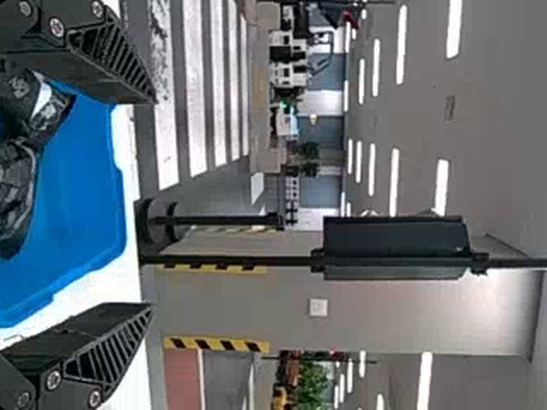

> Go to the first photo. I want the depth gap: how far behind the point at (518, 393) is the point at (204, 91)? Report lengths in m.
around 1.13 metres
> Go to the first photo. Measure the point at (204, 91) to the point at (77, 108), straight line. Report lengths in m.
around 3.52 metres
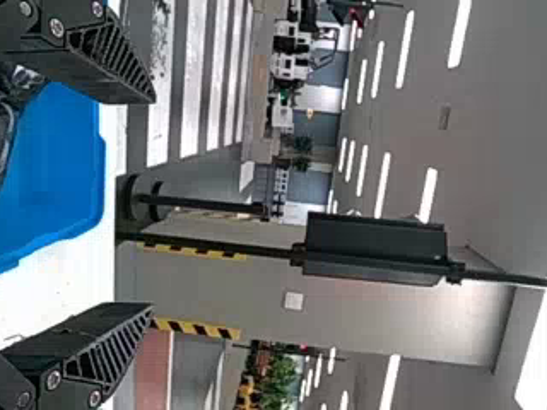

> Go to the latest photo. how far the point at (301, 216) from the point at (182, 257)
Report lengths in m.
around 8.34 metres
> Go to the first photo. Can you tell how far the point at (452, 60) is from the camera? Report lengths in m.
around 4.19 metres
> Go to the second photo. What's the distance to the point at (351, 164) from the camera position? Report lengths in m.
around 9.96 metres
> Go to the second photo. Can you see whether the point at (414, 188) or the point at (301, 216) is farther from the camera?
the point at (301, 216)
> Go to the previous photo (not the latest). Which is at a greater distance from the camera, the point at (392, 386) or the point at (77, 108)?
the point at (392, 386)
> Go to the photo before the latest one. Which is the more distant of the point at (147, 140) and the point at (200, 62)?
the point at (200, 62)
